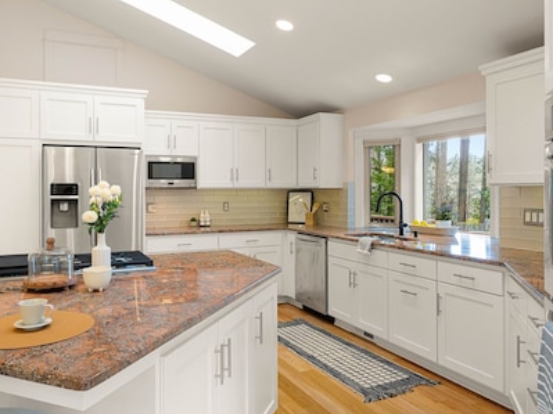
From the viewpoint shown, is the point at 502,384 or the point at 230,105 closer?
the point at 502,384

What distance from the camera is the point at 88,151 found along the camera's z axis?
4279 mm

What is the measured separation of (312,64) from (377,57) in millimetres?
710

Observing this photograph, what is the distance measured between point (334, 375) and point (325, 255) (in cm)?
162

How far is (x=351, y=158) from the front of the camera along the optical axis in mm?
5508

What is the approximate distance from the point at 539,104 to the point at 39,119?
12.7 feet

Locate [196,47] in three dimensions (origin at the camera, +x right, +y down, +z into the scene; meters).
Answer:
(-0.86, -1.66, 5.07)

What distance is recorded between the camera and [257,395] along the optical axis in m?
2.23

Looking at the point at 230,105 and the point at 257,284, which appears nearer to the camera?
the point at 257,284

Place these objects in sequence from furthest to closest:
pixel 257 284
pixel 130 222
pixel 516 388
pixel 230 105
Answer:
pixel 230 105, pixel 130 222, pixel 516 388, pixel 257 284

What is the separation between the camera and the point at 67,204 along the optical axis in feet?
13.7

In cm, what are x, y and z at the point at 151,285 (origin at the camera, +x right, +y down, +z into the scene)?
(-53, 33, 195)

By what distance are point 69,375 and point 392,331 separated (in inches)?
123

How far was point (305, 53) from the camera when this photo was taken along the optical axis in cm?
454

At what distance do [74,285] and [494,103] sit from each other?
290 centimetres

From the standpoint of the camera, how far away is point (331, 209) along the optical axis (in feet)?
19.0

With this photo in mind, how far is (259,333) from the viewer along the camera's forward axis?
2258mm

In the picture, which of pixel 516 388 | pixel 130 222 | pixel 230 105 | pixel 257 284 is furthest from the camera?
pixel 230 105

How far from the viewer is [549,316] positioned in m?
1.61

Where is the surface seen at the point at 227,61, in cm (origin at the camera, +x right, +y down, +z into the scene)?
(-53, -155, 520)

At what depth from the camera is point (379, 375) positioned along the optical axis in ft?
10.9

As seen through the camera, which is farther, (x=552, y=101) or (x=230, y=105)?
(x=230, y=105)

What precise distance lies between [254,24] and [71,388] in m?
3.83
